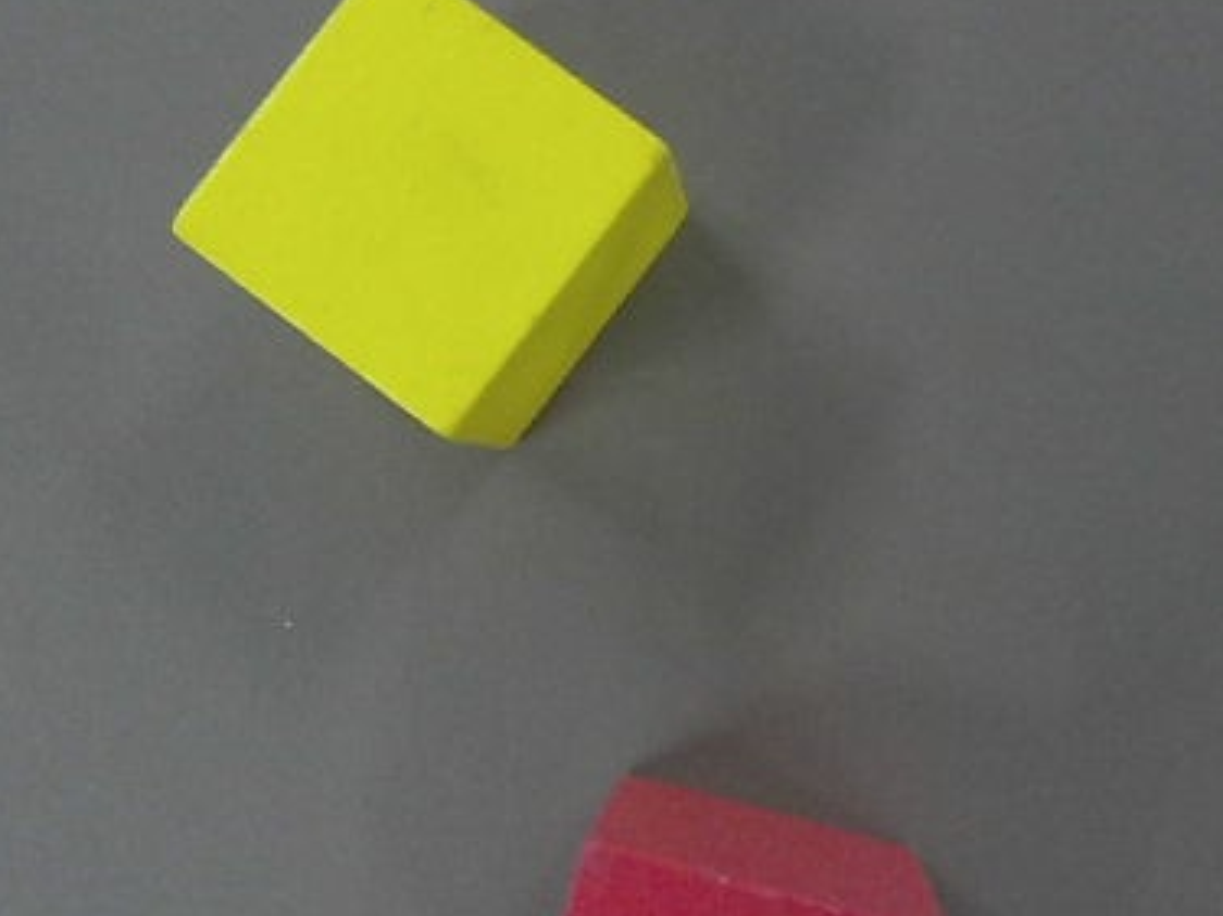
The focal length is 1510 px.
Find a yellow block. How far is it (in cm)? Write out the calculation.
Position in the image: (438, 203)
Edges: (278, 84), (599, 324)
Span in pixels = √((599 - 278)² + (324 - 84)²) = 401 px
Actual span ≈ 6.1 cm
Depth = focal length · actual span / span in pixels = 1510 · 6.1 / 401 = 23.0 cm
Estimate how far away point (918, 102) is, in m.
0.257
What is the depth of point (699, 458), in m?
0.255
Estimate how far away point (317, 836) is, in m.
0.255
